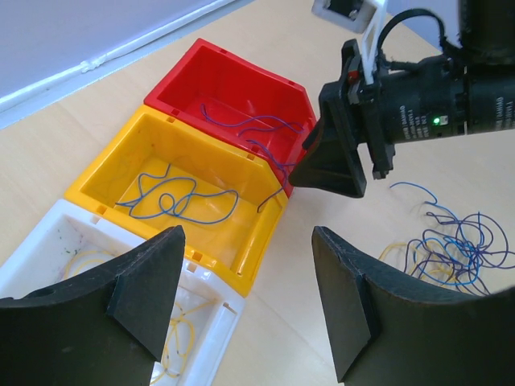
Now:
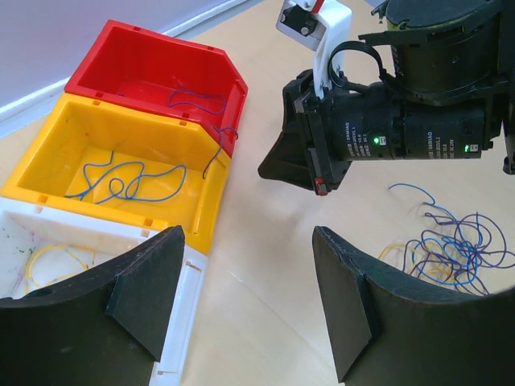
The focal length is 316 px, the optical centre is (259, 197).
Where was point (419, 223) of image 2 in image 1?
[421, 223]
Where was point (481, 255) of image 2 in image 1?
[483, 255]
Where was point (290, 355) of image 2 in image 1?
[290, 356]
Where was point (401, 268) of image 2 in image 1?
[403, 269]
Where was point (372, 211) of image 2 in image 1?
[374, 210]
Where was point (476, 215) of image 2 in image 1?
[478, 214]
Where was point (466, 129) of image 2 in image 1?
moved
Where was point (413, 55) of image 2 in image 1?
moved
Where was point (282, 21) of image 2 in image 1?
moved
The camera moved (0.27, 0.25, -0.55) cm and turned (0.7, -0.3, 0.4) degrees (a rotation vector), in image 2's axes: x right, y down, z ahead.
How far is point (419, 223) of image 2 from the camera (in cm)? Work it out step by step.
Same point in image 1: (421, 223)
Lens distortion: small
Corrected for the turn = (421, 223) rotated by (-0.7, 0.3, -0.4) degrees = (423, 226)
Shift in x = 423 - 419 = 4 px, too small to triangulate
Depth ≈ 42.5 cm
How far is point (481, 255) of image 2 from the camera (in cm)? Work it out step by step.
Same point in image 1: (483, 255)
Lens distortion: small
Corrected for the turn = (483, 255) rotated by (-0.7, 0.3, -0.4) degrees = (486, 258)
Shift in x = 486 - 481 = 5 px, too small to triangulate
Depth ≈ 42.1 cm
